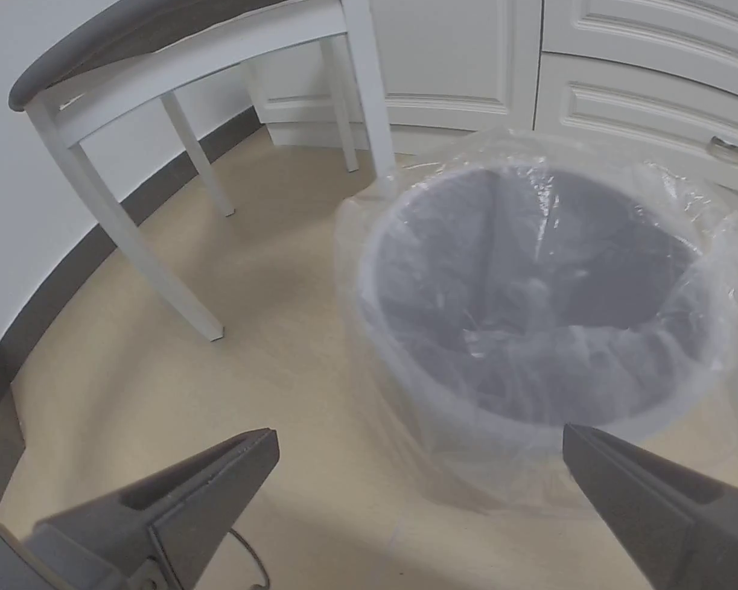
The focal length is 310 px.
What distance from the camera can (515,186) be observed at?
22.0 cm

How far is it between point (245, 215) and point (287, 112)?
34.6 cm

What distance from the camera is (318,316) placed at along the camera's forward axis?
0.486 m

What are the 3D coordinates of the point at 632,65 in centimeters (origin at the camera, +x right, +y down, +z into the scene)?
(42.1, -37.8, 32.3)

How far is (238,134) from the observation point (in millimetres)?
1048

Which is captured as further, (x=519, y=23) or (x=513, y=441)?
(x=519, y=23)

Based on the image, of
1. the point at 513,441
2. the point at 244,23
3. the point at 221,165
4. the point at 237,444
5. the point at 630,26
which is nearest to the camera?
the point at 237,444

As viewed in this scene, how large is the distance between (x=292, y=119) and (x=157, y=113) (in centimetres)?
43.9

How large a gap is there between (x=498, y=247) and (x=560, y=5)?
470 mm

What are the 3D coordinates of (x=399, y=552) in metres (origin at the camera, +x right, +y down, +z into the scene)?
(0.023, 0.267, 0.272)

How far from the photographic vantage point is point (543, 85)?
0.440 meters

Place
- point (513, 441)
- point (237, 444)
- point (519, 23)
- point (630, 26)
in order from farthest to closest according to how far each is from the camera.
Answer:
point (519, 23), point (630, 26), point (513, 441), point (237, 444)

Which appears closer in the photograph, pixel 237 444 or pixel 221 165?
pixel 237 444

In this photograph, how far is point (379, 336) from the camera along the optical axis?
0.515 feet

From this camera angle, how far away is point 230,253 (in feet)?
2.107

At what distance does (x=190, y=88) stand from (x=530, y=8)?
0.993 metres

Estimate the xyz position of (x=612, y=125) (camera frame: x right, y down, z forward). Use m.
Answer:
(0.442, -0.312, 0.422)

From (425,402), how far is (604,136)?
623 mm

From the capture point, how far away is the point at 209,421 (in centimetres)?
41.4

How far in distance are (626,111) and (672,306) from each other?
50.6 centimetres

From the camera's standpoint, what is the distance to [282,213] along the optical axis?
27.18 inches

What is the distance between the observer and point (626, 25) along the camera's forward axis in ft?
0.922
